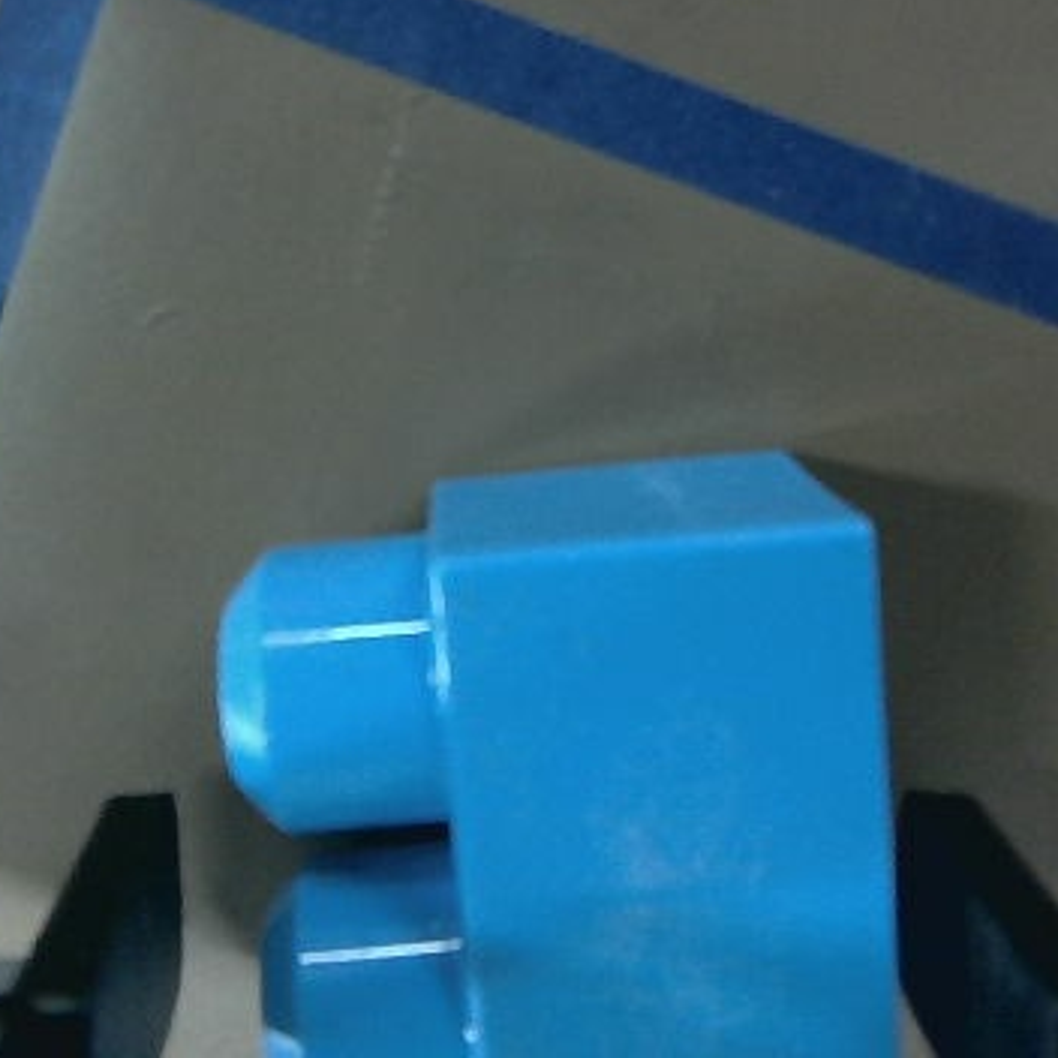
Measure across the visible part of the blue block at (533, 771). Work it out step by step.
True size ≈ 5.7 cm
Edge pixels: (244, 788), (883, 752)
Size in pixels = √((883 − 244)² + (788 − 752)²) = 640 px
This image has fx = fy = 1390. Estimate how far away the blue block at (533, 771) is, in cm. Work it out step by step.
Depth = focal length × true size / size in pixels = 1390 × 5.7 / 640 = 12.4 cm
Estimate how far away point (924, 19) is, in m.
0.143
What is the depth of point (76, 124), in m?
0.144
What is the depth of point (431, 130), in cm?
14.4
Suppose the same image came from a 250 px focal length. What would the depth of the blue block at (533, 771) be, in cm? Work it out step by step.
Depth = focal length × true size / size in pixels = 250 × 5.7 / 640 = 2.2 cm
